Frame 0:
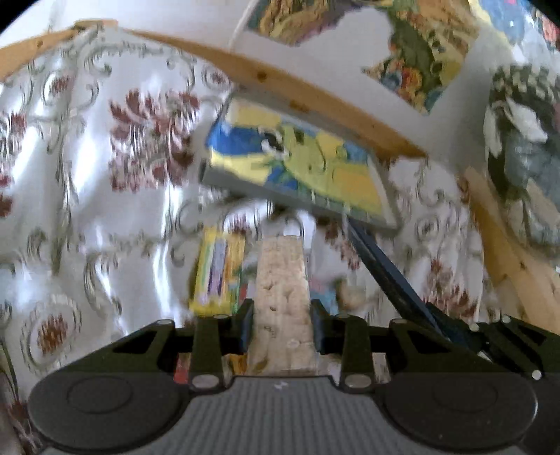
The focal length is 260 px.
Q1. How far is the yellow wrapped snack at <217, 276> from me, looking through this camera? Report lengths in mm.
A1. 287 millimeters

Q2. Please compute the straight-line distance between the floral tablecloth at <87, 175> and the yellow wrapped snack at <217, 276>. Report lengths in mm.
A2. 193 millimeters

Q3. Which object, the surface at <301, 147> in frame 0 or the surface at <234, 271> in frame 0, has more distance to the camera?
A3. The surface at <301, 147> in frame 0

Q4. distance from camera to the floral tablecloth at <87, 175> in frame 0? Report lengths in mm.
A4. 221 millimeters

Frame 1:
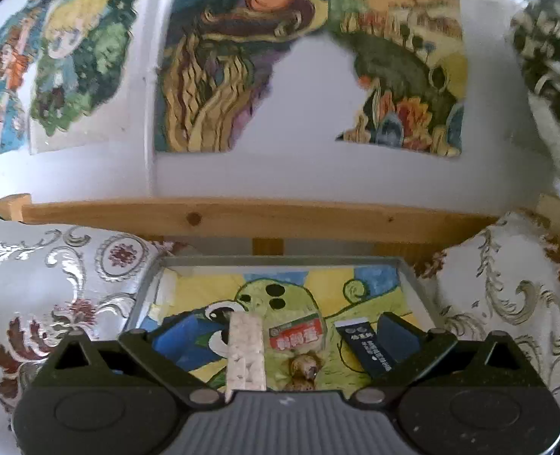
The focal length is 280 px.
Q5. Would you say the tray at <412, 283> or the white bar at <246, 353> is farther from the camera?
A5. The tray

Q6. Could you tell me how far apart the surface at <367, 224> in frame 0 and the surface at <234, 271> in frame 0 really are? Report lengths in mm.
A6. 238 millimeters

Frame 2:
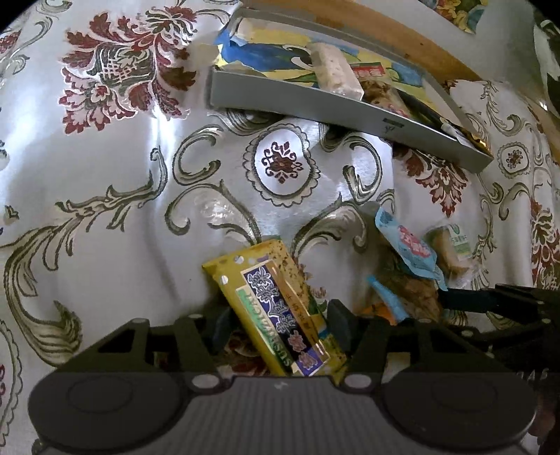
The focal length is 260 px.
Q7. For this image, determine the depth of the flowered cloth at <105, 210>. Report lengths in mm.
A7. 133 millimeters

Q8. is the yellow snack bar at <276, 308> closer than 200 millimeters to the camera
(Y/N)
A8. Y

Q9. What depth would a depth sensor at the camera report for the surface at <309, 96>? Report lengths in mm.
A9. 191 millimeters

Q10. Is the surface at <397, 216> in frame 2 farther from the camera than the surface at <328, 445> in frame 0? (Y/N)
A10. Y

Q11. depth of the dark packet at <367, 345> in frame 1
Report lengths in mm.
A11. 281 millimeters

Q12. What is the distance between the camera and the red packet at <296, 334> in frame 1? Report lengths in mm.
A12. 290 millimeters

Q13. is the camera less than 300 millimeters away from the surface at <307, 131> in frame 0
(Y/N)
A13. N

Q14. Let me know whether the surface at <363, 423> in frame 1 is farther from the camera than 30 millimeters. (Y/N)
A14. Y

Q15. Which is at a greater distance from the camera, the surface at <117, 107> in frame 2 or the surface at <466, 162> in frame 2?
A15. The surface at <466, 162> in frame 2

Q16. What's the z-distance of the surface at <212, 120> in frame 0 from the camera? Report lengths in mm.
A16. 370 millimeters

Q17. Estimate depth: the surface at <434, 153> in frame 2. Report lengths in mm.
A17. 248 millimeters

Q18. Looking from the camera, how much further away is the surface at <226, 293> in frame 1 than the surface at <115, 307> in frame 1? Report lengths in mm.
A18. 89 millimeters

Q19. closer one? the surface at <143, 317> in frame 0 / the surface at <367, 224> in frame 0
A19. The surface at <143, 317> in frame 0

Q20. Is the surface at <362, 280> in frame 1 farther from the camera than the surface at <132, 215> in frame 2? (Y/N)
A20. Y

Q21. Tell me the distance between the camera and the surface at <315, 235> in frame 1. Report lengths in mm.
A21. 405 millimeters

